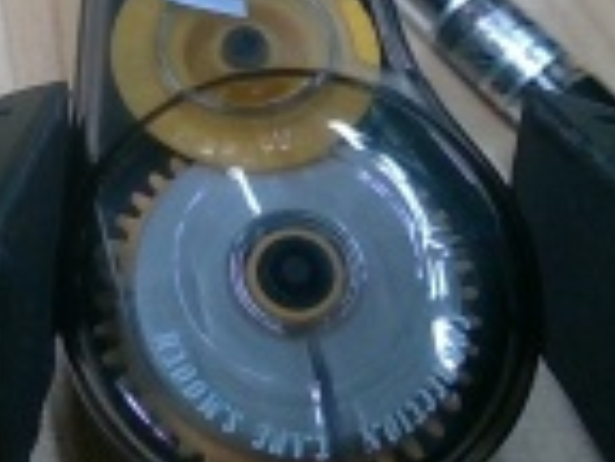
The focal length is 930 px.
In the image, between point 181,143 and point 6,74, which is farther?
point 6,74

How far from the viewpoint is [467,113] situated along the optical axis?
135 millimetres

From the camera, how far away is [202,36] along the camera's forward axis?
9.3cm

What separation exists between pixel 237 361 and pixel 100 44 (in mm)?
36

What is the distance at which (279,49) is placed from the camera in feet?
0.31

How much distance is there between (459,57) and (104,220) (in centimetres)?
6.6

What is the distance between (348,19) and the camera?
98mm

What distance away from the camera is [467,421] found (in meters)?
0.08

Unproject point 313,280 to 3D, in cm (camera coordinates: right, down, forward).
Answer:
(0.0, 0.4, 8.4)

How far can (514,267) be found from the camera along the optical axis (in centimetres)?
8.8

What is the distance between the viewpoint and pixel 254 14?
9.5 centimetres

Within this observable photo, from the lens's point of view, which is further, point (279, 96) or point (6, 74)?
point (6, 74)

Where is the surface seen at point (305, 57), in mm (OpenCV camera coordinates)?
(0, -18, 94)

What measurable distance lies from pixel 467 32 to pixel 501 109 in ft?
0.04

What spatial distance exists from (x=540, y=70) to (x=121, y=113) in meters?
0.06

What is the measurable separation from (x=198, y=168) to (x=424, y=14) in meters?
0.06

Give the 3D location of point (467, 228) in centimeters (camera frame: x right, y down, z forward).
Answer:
(1.4, 0.0, 8.7)

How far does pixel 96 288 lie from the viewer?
0.273ft

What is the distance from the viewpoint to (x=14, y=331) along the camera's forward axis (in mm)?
74

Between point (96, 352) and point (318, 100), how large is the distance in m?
0.03
